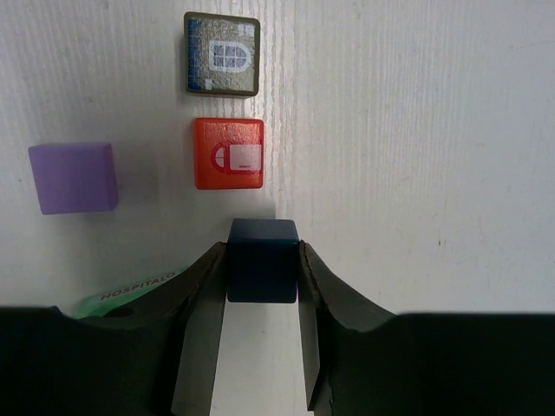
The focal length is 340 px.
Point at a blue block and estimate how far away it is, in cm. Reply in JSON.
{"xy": [263, 246], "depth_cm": 13.8}
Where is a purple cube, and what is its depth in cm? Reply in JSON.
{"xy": [74, 173], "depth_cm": 14.6}
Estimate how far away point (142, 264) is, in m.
0.178
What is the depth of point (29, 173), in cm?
15.5
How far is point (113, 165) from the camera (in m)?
0.159
